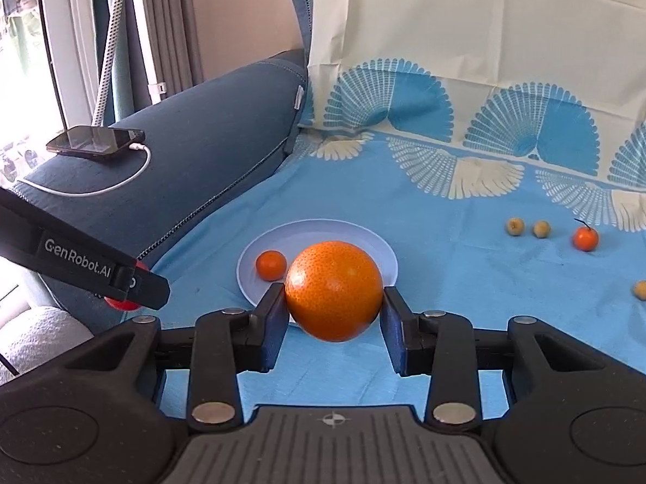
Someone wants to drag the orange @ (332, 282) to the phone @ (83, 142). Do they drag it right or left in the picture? Left.
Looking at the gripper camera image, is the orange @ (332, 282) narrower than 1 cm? No.
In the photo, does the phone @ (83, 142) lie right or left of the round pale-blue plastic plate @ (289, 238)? Left.
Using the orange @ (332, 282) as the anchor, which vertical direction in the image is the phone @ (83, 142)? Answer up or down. Up.
